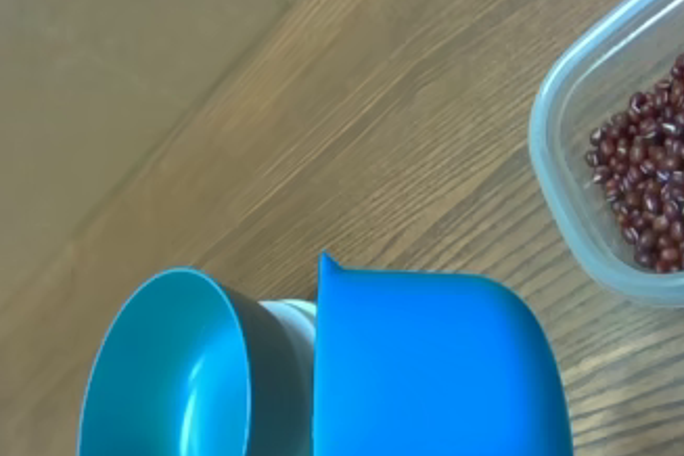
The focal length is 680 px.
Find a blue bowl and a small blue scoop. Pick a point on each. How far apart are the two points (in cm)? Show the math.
Blue bowl: at (197, 404), depth ≈ 43.5 cm
Small blue scoop: at (438, 406), depth ≈ 11.1 cm
Difference across the image ≈ 12.3 cm
Depth difference = 43.5 − 11.1 = 32.4 cm
Distance = √(difference across the image² + depth difference²) = √(12.3² + 32.4²) = 34.7 cm
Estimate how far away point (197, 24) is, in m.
0.563
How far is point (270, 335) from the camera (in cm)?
34.0
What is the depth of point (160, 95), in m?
0.618
